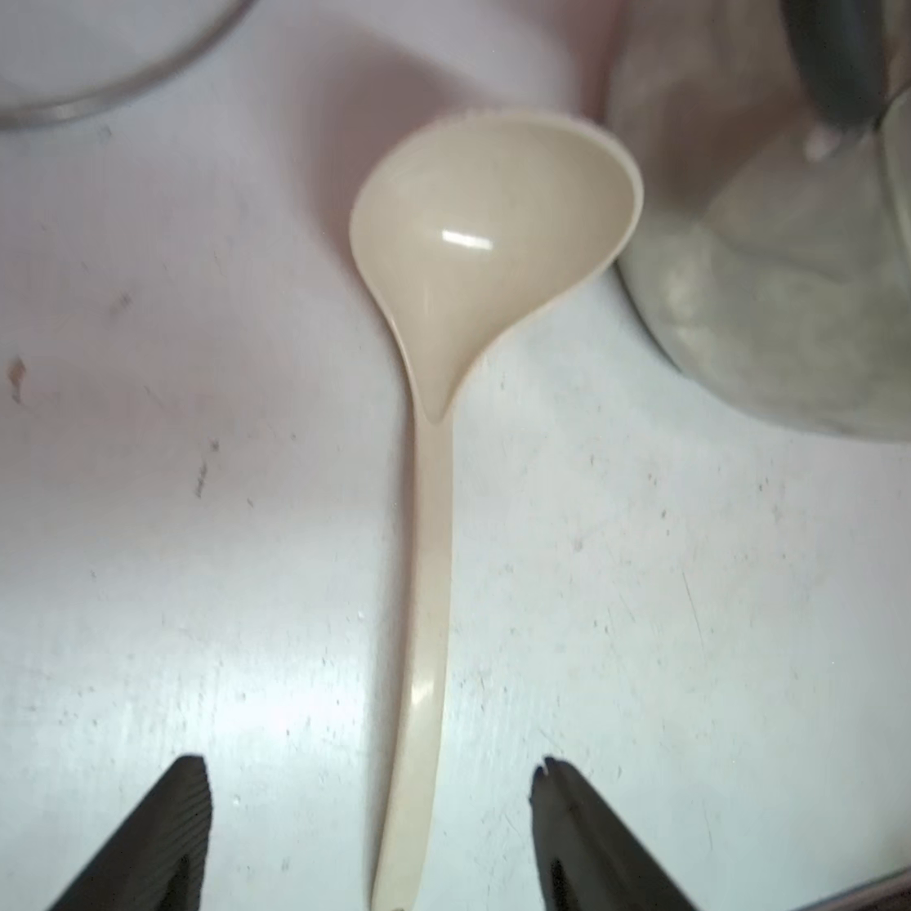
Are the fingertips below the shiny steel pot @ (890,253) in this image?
yes
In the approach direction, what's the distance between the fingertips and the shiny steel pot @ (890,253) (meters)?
~0.099 meters
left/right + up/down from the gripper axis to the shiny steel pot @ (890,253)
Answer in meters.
0.143 meters right; 0.072 meters up
